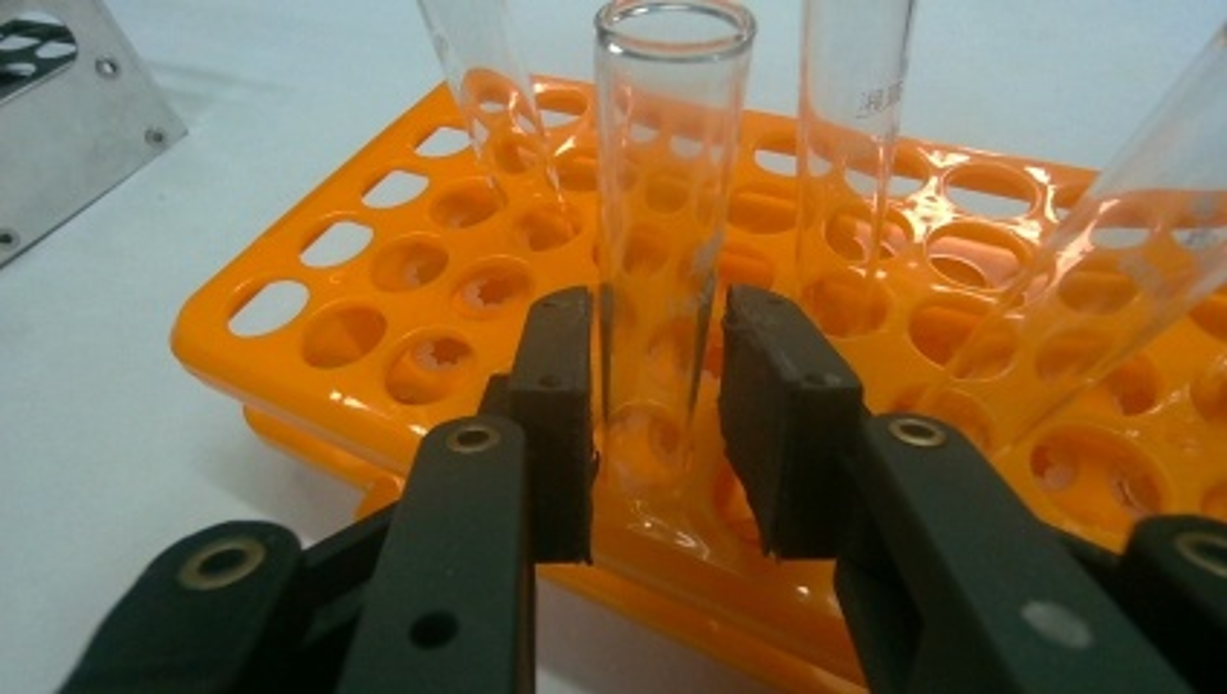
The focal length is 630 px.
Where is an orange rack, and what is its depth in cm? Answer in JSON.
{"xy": [351, 328], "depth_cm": 13.3}
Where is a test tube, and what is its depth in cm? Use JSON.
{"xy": [855, 33], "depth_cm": 8.2}
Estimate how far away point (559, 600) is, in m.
0.14
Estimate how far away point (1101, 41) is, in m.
0.26
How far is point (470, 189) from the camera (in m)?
0.16
